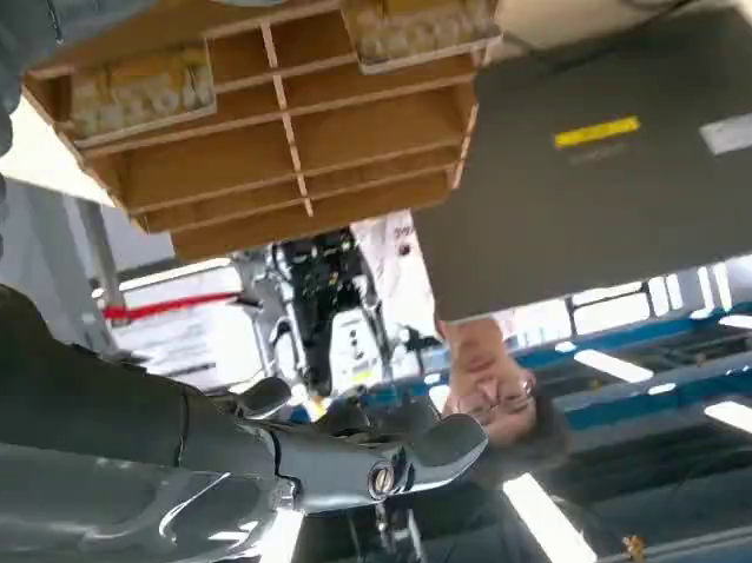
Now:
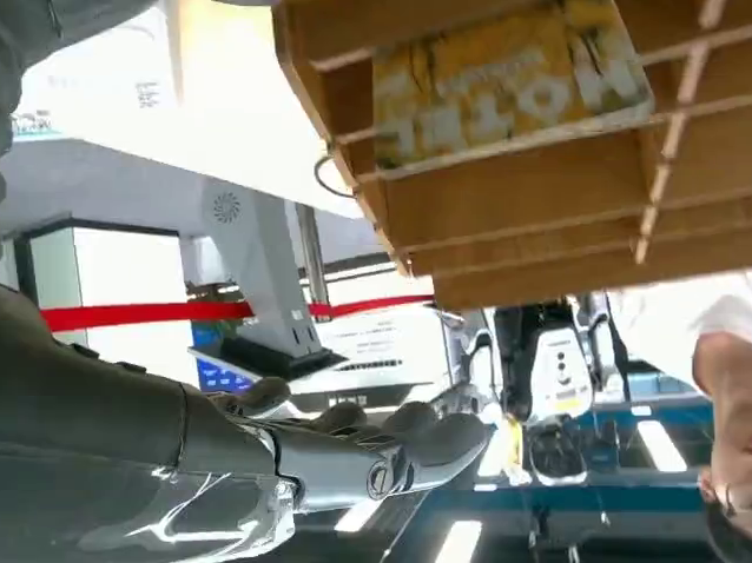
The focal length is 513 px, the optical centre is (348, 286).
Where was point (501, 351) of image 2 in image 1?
[302, 336]
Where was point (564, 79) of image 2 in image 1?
[177, 91]
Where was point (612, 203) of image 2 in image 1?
[273, 173]
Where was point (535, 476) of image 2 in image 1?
hidden
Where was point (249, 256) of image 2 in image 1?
[27, 256]
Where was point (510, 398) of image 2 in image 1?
[314, 378]
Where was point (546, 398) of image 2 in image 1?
[343, 373]
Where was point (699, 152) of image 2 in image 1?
[321, 139]
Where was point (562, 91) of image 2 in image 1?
[175, 98]
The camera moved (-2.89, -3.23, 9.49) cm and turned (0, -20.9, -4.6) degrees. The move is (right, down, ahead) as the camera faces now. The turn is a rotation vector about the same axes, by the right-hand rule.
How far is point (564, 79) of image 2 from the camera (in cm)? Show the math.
Match in image 1: (177, 91)
Lens distortion: small
Corrected for the turn = (177, 91) rotated by (0, 20.9, 4.6) degrees = (385, 95)
Disparity in x = 385 - 564 = -179 px
Pixels from centre = 385 - 348 = 37 px
Depth = (focal length × move right - pixels from centre × move ahead) / disparity = (513 × (-2.89) - 37 × 9.49) / (-179) = (-1482.57 - 351.13) / (-179) = -1833.7 / (-179) = 10.2 cm
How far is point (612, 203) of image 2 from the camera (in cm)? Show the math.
Match in image 1: (273, 173)
Lens distortion: small
Corrected for the turn = (273, 173) rotated by (0, 20.9, 4.6) degrees = (472, 173)
Disparity in x = 472 - 612 = -140 px
Pixels from centre = 472 - 348 = 124 px
Depth = (focal length × move right - pixels from centre × move ahead) / disparity = (513 × (-2.89) - 124 × 9.49) / (-140) = (-1482.57 - 1176.76) / (-140) = -2659.33 / (-140) = 19.0 cm
